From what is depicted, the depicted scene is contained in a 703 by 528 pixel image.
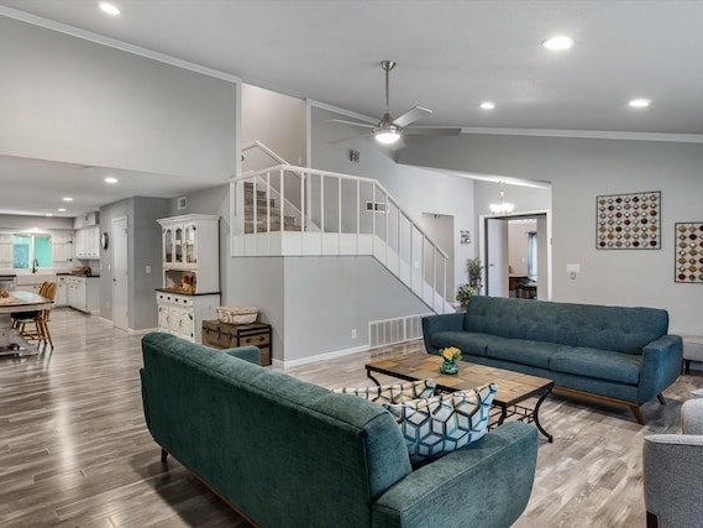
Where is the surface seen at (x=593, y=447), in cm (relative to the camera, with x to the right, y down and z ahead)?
(175, 132, 324)

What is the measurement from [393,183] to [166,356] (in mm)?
6822

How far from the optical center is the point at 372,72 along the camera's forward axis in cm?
530

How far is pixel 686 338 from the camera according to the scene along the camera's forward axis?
5.22 m

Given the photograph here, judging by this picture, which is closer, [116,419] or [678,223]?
[116,419]

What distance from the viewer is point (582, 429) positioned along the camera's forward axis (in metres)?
3.56

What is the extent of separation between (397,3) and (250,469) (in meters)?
3.48

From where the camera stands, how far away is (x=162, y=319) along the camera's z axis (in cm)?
713

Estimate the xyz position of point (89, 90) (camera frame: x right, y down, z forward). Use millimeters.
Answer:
(-2934, -1935, 4864)

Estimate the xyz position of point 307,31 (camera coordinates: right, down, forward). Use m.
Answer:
(-0.44, -2.27, 4.30)

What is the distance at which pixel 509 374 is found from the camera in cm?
354

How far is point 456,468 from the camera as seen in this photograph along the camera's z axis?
1.65 meters

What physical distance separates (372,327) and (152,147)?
12.5 feet

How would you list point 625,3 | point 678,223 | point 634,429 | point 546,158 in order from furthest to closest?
point 546,158 → point 678,223 → point 634,429 → point 625,3

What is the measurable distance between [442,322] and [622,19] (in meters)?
3.39

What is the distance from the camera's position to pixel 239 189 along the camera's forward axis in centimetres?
629

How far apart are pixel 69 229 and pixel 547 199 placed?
11.8 meters

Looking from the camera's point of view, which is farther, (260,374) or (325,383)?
(325,383)

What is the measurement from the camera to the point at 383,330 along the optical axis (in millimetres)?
6656

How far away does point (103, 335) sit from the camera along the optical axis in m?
7.58

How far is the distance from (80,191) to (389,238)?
5425mm

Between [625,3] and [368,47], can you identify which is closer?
[625,3]

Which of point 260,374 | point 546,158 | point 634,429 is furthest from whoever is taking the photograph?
point 546,158
